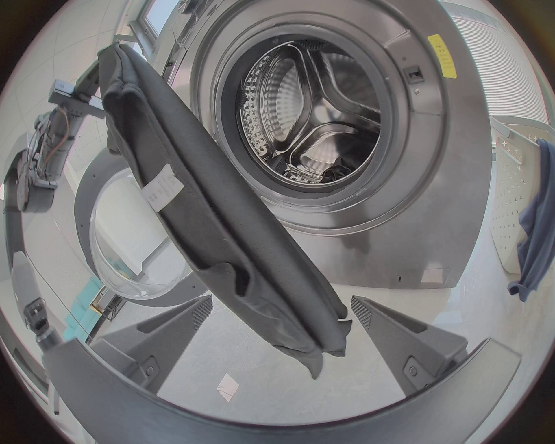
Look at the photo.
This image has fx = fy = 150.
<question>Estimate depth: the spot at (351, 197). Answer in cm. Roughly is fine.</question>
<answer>About 24 centimetres from the camera.</answer>
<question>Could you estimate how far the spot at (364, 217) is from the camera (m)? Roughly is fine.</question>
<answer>Approximately 0.26 metres.</answer>
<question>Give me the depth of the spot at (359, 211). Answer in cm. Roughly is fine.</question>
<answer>I'd say 26 centimetres.</answer>
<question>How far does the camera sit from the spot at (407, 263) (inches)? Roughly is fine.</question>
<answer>It's 10 inches away.</answer>
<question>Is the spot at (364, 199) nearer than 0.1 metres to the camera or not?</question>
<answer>No</answer>
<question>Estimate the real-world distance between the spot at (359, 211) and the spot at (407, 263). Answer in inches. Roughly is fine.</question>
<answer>It's about 7 inches.</answer>
